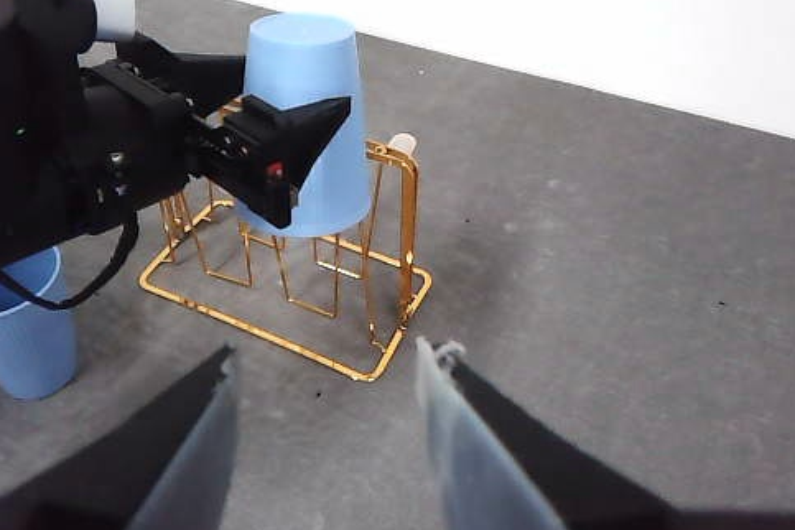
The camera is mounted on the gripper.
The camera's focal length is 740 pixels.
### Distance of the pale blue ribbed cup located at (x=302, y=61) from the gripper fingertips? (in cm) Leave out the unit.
23.7

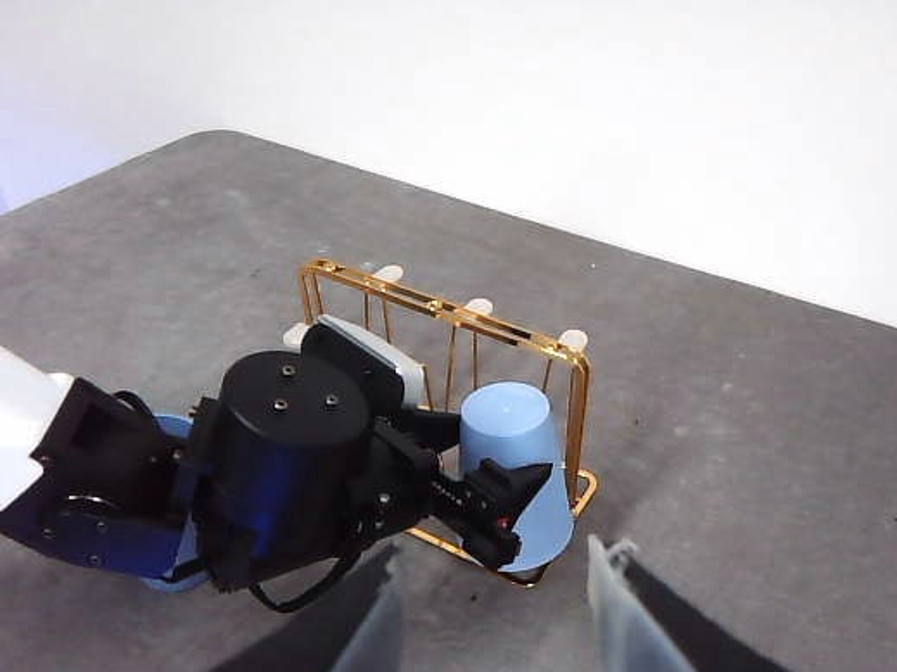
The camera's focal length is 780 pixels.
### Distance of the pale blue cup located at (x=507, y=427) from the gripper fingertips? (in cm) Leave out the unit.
34.4

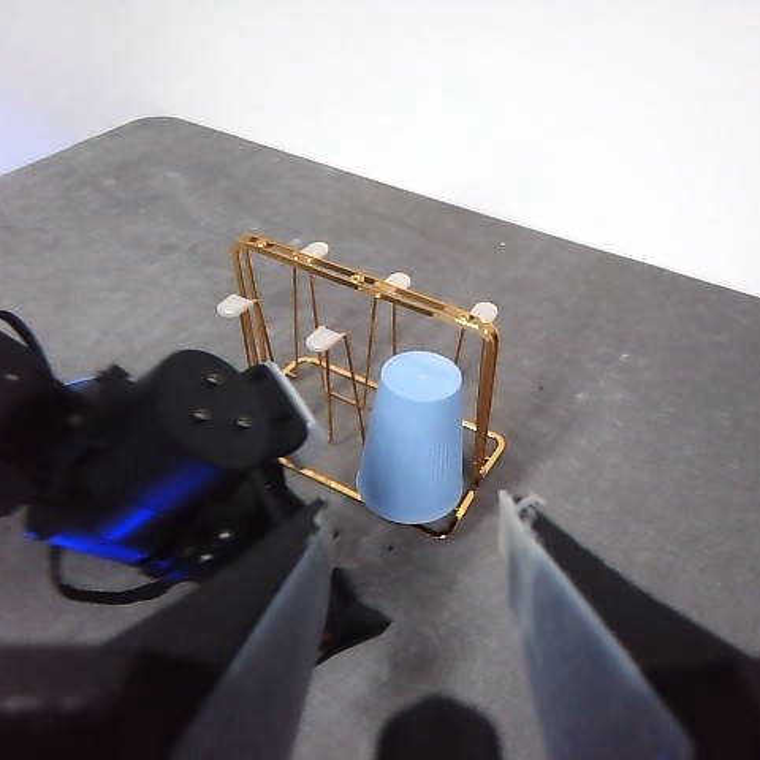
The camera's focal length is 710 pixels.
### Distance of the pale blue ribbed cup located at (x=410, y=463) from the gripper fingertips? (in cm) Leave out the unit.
36.7

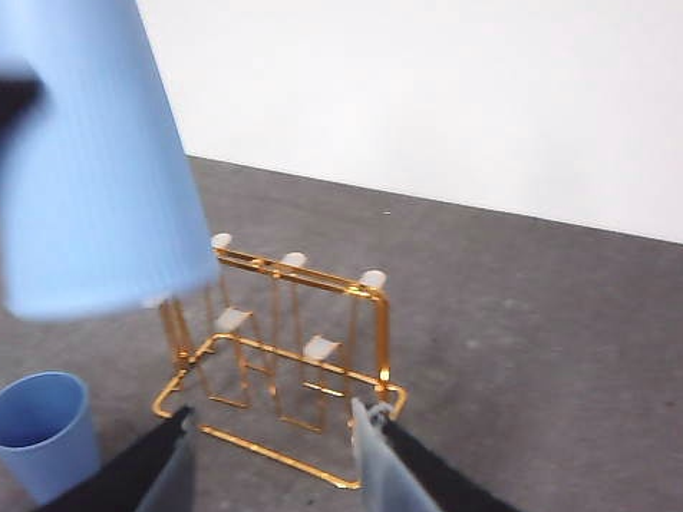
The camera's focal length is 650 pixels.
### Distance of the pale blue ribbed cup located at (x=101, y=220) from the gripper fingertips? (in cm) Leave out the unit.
16.3

